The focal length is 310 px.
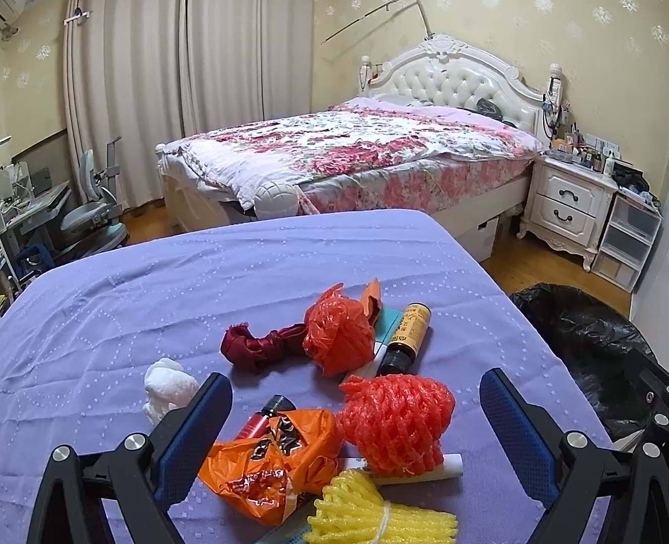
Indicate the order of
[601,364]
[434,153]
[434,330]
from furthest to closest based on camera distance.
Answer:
[434,153]
[601,364]
[434,330]

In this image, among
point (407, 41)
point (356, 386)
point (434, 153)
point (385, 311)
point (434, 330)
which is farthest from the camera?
point (407, 41)

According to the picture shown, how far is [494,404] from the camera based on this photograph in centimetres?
8.8

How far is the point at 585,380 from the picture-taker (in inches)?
13.44

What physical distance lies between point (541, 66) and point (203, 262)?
2.35 metres

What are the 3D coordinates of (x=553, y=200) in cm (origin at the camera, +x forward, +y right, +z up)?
(141.5, 124.6, 43.3)

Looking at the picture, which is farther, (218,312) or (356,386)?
(218,312)

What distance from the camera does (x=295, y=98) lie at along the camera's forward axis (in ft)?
9.44

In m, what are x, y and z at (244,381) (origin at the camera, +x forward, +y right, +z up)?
(0.215, -0.068, -0.081)

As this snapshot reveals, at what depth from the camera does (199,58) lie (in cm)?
206.4

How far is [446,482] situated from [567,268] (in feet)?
5.93

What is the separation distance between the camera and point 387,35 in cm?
224.5

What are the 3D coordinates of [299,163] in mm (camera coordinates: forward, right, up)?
(704, -86, 257)

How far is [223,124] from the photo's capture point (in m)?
2.54

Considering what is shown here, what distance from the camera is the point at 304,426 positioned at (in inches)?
5.91

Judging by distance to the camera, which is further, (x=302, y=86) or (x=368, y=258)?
(x=302, y=86)

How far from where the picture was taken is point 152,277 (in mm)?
346

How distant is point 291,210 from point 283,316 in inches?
14.34

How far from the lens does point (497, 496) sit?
12.7 centimetres

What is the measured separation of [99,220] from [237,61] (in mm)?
1863

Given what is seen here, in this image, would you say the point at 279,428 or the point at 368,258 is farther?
the point at 368,258

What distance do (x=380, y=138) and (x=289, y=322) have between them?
86.6 centimetres

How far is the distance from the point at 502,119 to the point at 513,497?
2.23m
